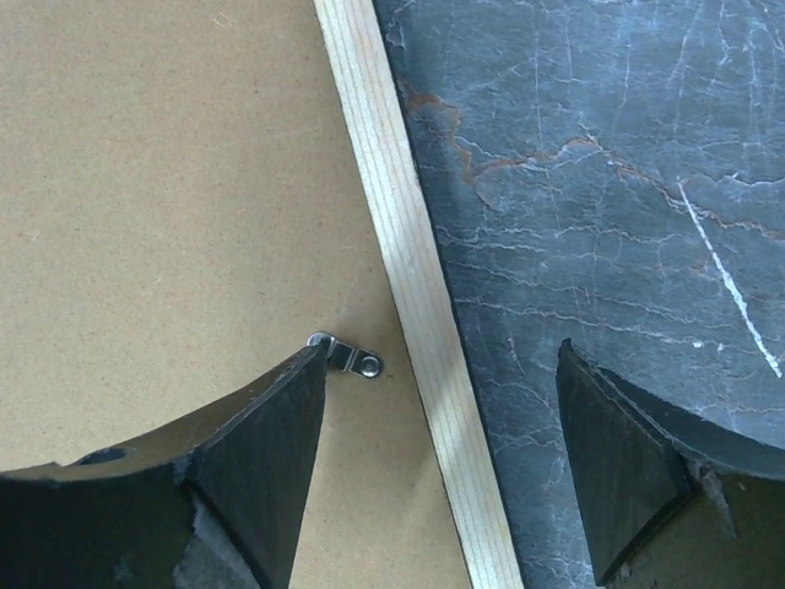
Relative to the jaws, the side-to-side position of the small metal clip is 2.7 cm to the left.
